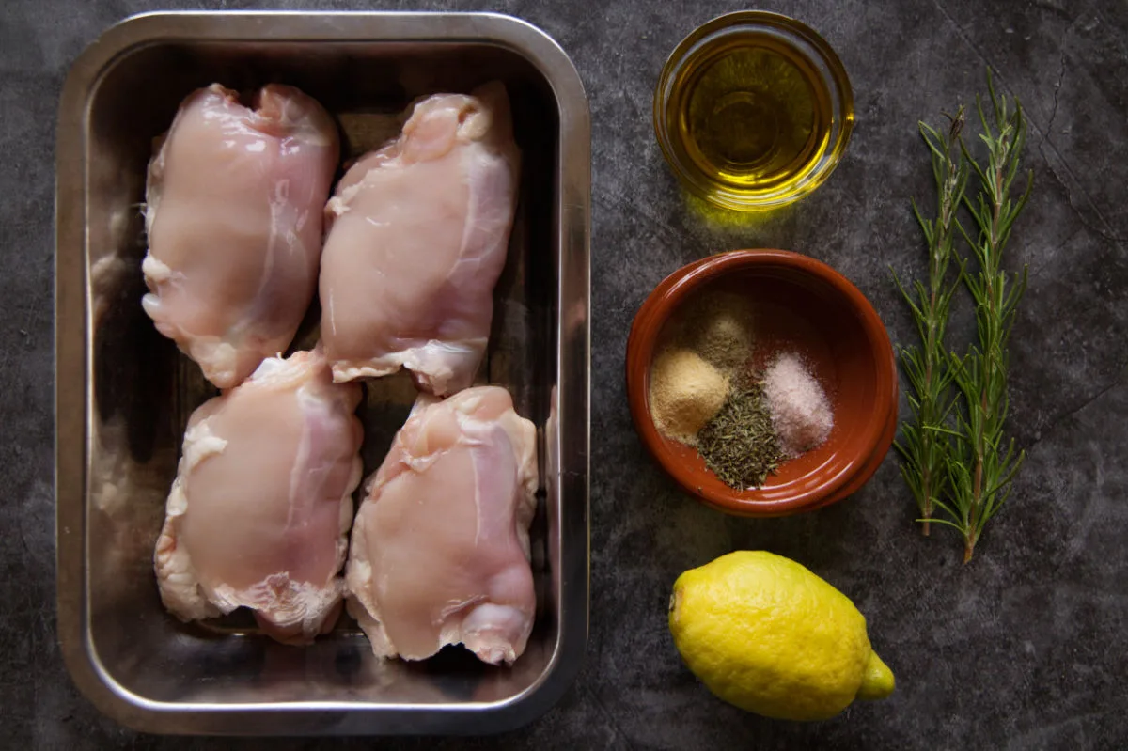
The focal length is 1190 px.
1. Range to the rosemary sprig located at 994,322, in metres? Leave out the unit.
0.473
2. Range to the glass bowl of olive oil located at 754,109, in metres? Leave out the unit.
0.476
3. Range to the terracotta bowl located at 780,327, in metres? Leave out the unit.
0.469
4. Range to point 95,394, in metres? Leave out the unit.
0.419
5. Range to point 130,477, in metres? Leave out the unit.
0.444
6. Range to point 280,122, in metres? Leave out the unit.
0.444
